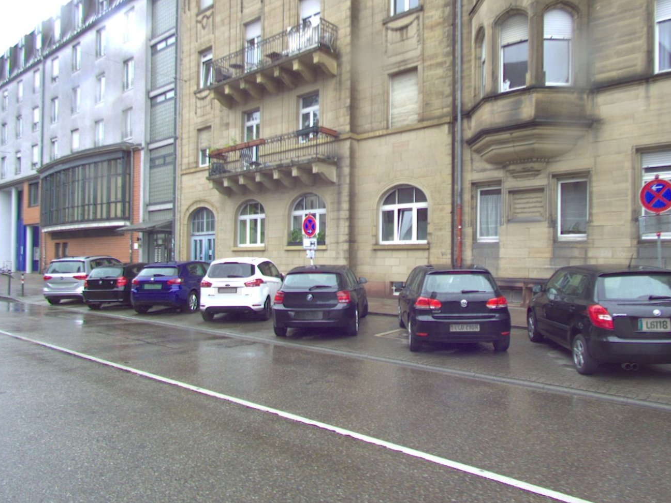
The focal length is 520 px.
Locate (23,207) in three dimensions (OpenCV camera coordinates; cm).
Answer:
(-2649, -361, 4432)

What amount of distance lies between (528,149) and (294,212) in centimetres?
928

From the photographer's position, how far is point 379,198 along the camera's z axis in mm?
17141

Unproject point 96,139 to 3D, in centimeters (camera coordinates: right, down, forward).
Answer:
(-1482, -674, 3224)

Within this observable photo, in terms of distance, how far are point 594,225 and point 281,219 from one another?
10972 mm

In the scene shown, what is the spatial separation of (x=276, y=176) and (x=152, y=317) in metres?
6.71

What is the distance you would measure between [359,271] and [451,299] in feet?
30.2

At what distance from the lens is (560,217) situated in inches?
529

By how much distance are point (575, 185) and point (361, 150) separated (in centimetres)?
705

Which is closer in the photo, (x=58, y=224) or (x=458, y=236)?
(x=458, y=236)

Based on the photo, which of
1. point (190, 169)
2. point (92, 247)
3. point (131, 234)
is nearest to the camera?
point (190, 169)

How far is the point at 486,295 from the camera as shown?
8216 millimetres

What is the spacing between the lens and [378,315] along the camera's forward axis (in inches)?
535

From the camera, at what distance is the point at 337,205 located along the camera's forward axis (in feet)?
58.4

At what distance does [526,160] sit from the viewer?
44.3ft

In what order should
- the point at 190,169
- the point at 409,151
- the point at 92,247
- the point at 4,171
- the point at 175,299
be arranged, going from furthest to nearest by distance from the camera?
the point at 4,171
the point at 92,247
the point at 190,169
the point at 409,151
the point at 175,299

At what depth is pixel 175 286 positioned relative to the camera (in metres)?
14.4

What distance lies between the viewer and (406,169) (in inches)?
645

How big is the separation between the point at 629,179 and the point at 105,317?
14.5 meters

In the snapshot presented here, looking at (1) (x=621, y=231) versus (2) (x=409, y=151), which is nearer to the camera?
(1) (x=621, y=231)

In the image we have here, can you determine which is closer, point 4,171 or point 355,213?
point 355,213

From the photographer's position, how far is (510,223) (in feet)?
46.0

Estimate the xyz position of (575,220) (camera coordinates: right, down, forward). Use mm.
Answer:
(6331, -781, 13472)
